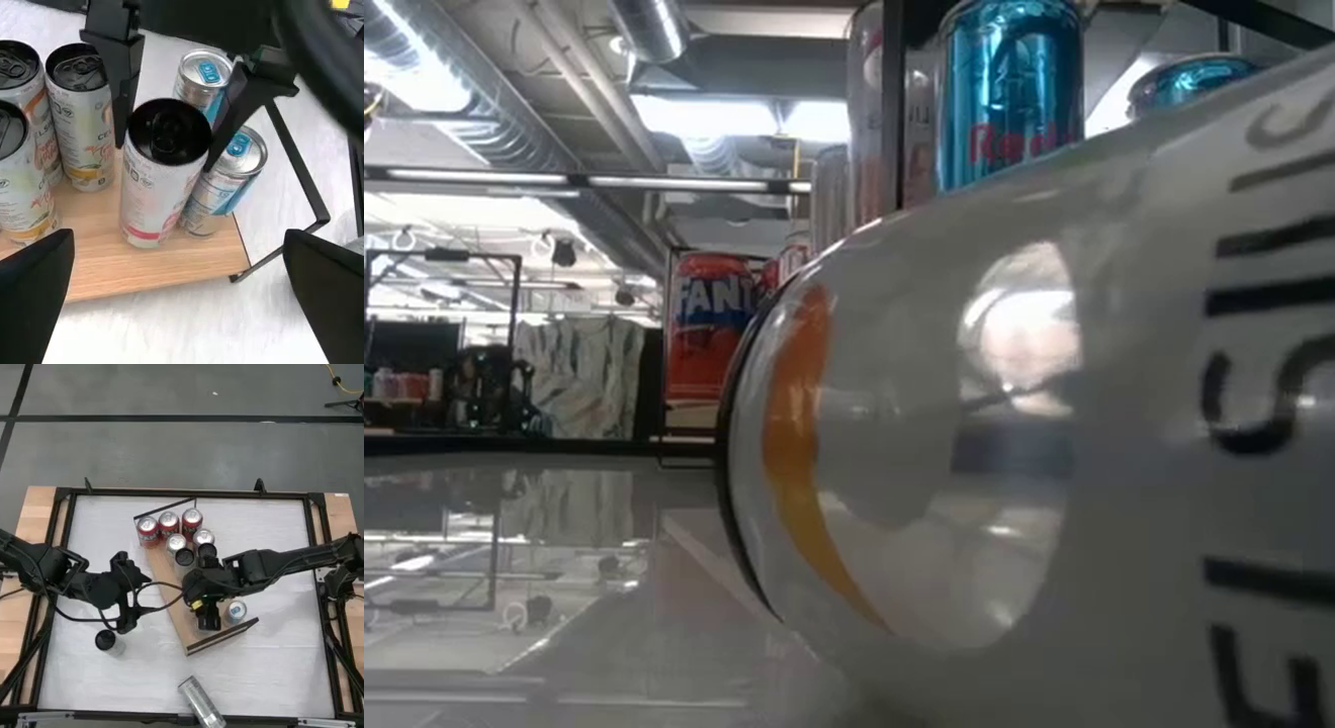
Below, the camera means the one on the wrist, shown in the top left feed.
Question: how much further does the gripper need to advance to be level with the upright black-top can at pixel (164, 173)
Answer: 0.101 m.

